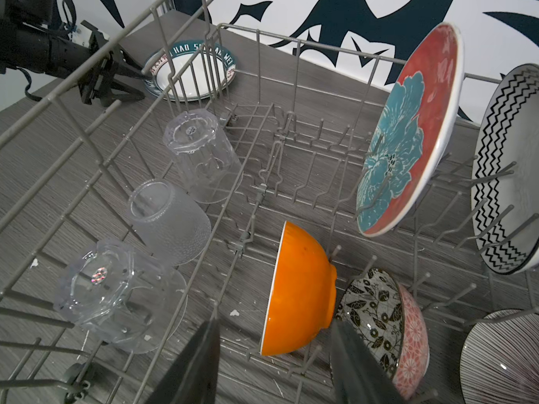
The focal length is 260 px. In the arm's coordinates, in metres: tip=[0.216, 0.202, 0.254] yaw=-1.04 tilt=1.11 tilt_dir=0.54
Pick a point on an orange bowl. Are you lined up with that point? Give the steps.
Orange bowl: pixel (297, 288)
Going straight down, the gripper lands at: (284, 374)
Gap right in the picture ~ 0.010 m
Gap up in the picture ~ 0.047 m
Picture right, in the arm's axes = (cos(yaw), sin(yaw)) = (cos(-1.04), sin(-1.04)) = (0.506, -0.862)
Picture up, in the arm's axes = (-sin(yaw), cos(yaw)) = (0.862, 0.506)
Move = gap right * picture right + gap up * picture up = 0.010 * (0.506, -0.862) + 0.047 * (0.862, 0.506) = (0.046, 0.015) m
New position = tip + move = (0.216, 0.202) + (0.046, 0.015) = (0.262, 0.217) m
Length of the move = sqrt(0.046**2 + 0.015**2) = 0.048 m
Lined up (within 0.02 m)? 0.048 >= 0.02, so no
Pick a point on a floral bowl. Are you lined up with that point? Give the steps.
Floral bowl: pixel (378, 311)
Going straight down, the gripper lands at: (284, 374)
Gap right in the picture ~ 0.089 m
Gap up in the picture ~ 0.044 m
Picture right, in the arm's axes = (cos(yaw), sin(yaw)) = (cos(-1.04), sin(-1.04)) = (0.506, -0.862)
Picture up, in the arm's axes = (-sin(yaw), cos(yaw)) = (0.862, 0.506)
Move = gap right * picture right + gap up * picture up = 0.089 * (0.506, -0.862) + 0.044 * (0.862, 0.506) = (0.083, -0.054) m
New position = tip + move = (0.216, 0.202) + (0.083, -0.054) = (0.299, 0.148) m
Length of the move = sqrt(0.083**2 + (-0.054)**2) = 0.099 m
Lined up (within 0.02 m)? 0.099 >= 0.02, so no
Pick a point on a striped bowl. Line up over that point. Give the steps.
Striped bowl: pixel (527, 364)
Going straight down, the gripper lands at: (284, 374)
Gap right in the picture ~ 0.234 m
Gap up in the picture ~ 0.007 m
Picture right, in the arm's axes = (cos(yaw), sin(yaw)) = (cos(-1.04), sin(-1.04)) = (0.506, -0.862)
Picture up, in the arm's axes = (-sin(yaw), cos(yaw)) = (0.862, 0.506)
Move = gap right * picture right + gap up * picture up = 0.234 * (0.506, -0.862) + 0.007 * (0.862, 0.506) = (0.124, -0.198) m
New position = tip + move = (0.216, 0.202) + (0.124, -0.198) = (0.340, 0.004) m
Length of the move = sqrt(0.124**2 + (-0.198)**2) = 0.234 m
Already lined up (within 0.02 m)? 0.234 >= 0.02, so no
